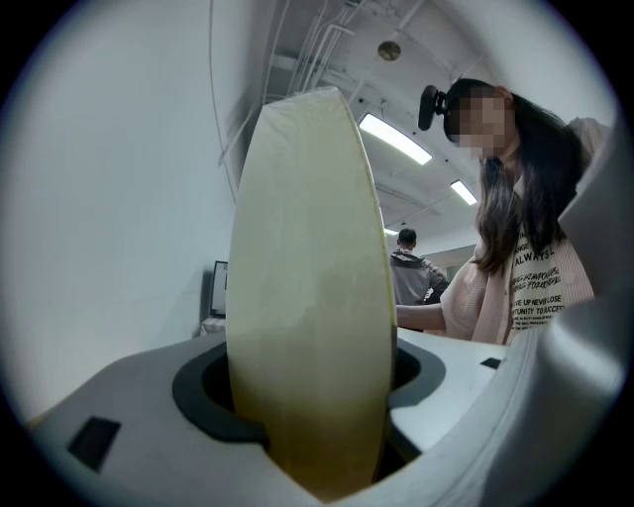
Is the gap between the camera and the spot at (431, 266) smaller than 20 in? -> no
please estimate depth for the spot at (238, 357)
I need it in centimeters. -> 6.4 cm
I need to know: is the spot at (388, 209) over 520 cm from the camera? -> no
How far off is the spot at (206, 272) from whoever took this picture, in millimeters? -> 1153 mm
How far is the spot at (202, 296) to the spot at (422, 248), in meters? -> 5.357 m
